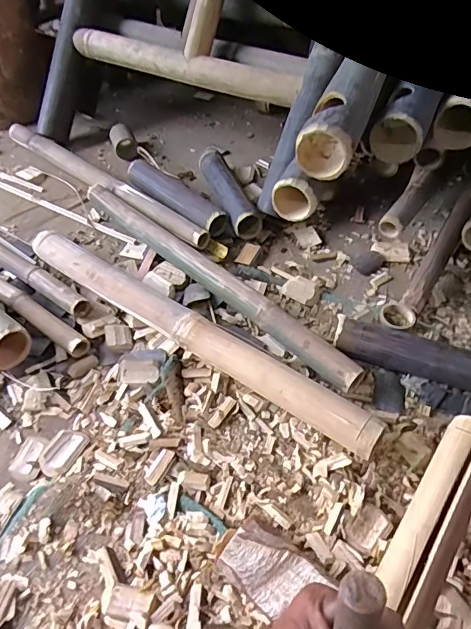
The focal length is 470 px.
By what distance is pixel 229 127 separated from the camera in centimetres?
115.0

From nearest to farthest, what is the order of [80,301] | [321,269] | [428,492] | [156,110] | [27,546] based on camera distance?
[428,492] < [27,546] < [80,301] < [321,269] < [156,110]

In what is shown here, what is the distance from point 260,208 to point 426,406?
45.9 cm

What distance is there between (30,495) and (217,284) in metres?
0.396

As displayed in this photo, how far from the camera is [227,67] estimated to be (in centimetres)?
88.1

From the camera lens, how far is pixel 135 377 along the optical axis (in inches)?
27.21

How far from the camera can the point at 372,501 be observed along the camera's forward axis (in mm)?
564

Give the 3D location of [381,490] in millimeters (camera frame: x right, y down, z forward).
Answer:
(180, 217, 574)

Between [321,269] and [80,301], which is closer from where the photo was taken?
[80,301]

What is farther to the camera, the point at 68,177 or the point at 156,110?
the point at 156,110

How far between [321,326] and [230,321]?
5.75 inches

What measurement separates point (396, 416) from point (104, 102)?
1.071 m

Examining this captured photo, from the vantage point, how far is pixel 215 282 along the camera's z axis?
29.68 inches

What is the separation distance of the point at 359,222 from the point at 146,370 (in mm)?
497

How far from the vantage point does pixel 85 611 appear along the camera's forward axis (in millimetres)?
511

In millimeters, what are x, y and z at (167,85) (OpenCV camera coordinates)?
(-188, -637, 1295)

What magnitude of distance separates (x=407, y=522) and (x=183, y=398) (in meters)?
0.331

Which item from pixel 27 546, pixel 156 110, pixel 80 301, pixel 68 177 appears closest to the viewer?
pixel 27 546

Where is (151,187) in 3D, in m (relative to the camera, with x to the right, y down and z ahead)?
(-0.167, -0.253, 0.930)

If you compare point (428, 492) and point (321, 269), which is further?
point (321, 269)

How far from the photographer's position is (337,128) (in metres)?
0.509

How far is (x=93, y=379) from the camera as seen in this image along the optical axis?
69.8cm

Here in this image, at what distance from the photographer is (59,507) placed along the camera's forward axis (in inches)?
22.61
